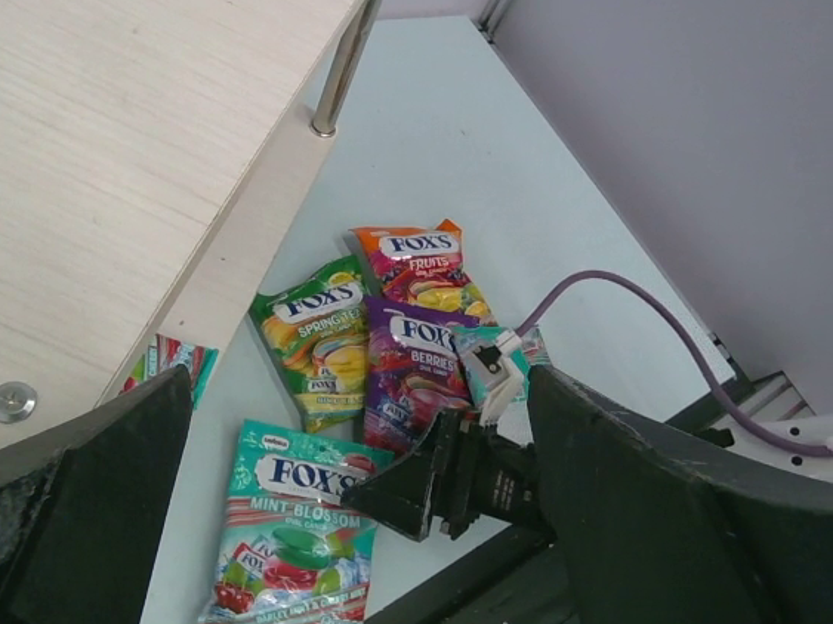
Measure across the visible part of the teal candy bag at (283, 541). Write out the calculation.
Physical size ≈ 12.2 cm
Endpoints: (224, 533), (370, 553)
Apparent size = √((370 − 224)² + (553 − 533)²) = 147 px
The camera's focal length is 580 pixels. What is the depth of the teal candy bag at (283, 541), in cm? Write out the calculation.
Depth = focal length × physical size / apparent size = 580 × 12.2 / 147 = 48.1 cm
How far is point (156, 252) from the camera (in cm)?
19.0
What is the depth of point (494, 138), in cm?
83.9
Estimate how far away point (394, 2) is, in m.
0.881
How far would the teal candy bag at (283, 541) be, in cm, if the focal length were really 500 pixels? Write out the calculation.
Depth = focal length × physical size / apparent size = 500 × 12.2 / 147 = 41.5 cm
